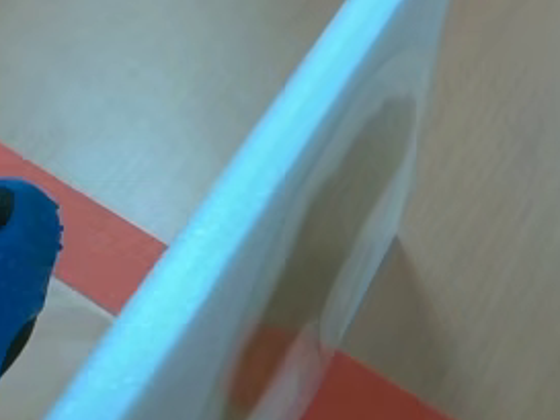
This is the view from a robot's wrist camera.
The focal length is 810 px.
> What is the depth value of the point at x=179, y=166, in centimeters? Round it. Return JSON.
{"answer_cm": 19}
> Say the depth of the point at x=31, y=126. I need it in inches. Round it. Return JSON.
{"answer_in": 8}
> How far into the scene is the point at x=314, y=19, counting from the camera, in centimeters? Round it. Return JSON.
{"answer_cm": 21}
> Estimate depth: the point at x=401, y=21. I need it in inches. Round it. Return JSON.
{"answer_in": 4}
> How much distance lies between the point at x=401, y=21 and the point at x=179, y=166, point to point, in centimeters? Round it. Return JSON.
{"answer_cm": 10}
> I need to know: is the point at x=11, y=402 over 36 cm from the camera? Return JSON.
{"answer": false}
